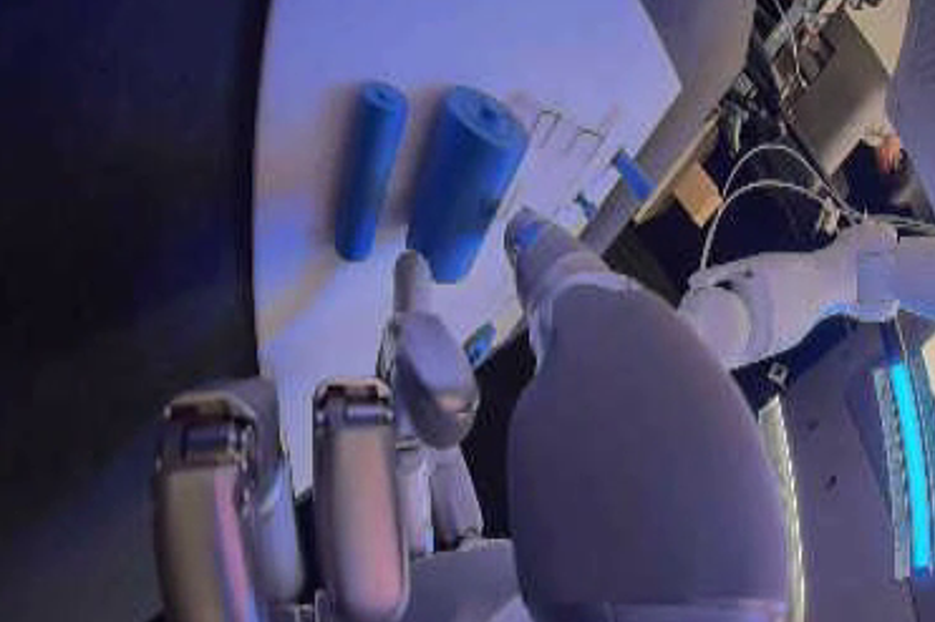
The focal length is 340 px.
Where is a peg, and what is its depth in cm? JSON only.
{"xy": [369, 164], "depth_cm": 8.8}
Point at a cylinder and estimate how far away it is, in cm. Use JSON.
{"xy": [464, 182], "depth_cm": 10.9}
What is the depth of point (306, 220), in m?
0.104
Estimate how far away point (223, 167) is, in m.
0.071
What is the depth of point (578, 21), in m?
0.123
